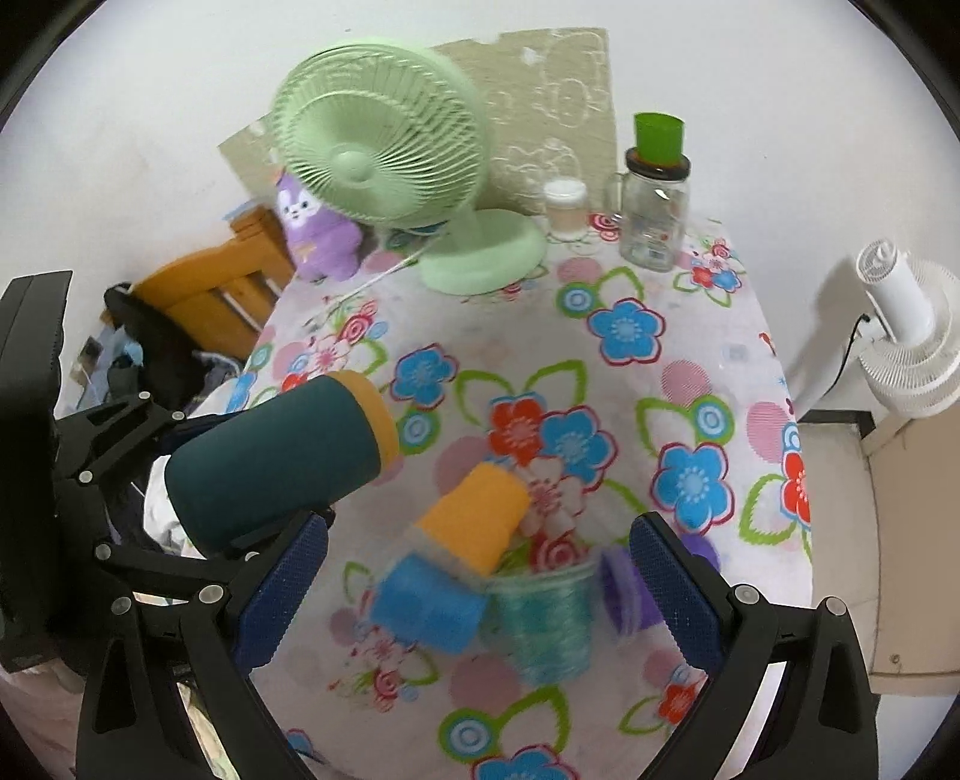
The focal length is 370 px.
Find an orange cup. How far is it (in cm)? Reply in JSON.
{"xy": [477, 516], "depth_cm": 24.8}
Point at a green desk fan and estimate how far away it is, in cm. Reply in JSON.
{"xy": [384, 150], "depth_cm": 23.4}
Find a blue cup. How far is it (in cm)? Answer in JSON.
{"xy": [429, 609], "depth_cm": 22.2}
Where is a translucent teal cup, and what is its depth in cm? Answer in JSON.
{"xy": [549, 624], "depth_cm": 19.9}
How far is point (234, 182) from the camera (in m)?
0.454
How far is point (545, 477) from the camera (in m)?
0.309
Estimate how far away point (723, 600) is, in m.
0.062
